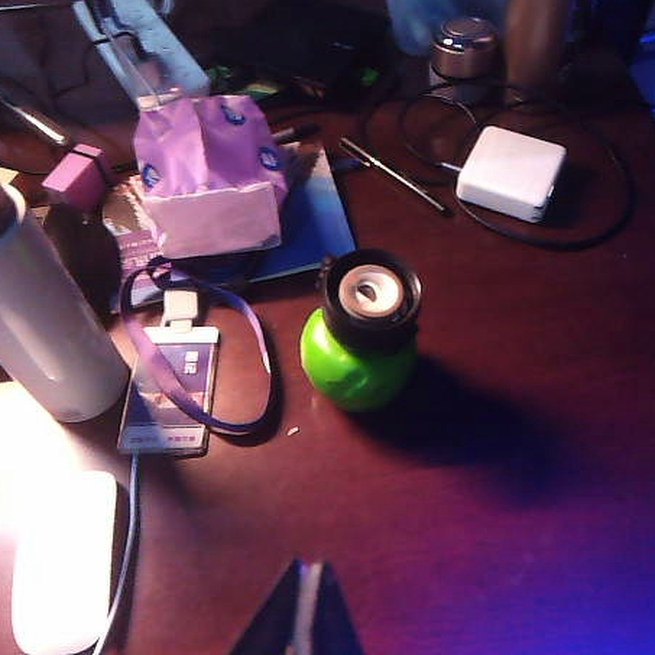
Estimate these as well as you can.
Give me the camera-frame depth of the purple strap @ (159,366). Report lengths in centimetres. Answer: ~49.7 centimetres
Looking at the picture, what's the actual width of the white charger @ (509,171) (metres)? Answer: ~0.079 metres
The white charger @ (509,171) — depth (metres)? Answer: ~0.580 metres
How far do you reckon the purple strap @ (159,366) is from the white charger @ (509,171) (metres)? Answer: ~0.337 metres
